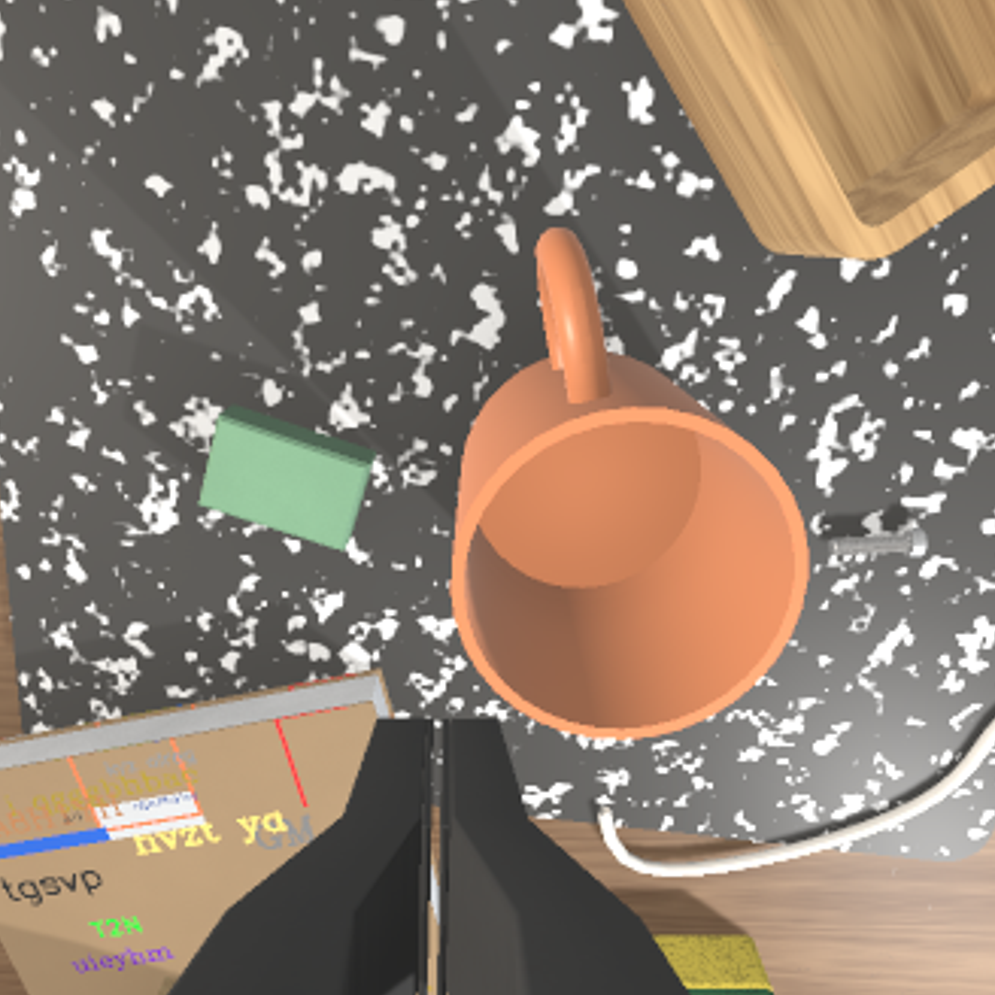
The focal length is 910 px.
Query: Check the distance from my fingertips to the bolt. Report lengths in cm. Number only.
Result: 23.8
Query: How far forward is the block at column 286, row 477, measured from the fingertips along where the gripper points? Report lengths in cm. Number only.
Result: 18.2
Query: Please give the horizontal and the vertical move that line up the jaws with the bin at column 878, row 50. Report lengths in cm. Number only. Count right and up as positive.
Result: [11.7, 10.8]
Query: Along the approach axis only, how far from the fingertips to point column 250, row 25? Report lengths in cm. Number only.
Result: 20.4
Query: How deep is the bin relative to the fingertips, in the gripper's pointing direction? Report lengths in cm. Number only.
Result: 19.5
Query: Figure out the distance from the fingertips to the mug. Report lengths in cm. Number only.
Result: 20.5
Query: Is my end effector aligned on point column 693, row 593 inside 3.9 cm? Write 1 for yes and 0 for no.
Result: 0
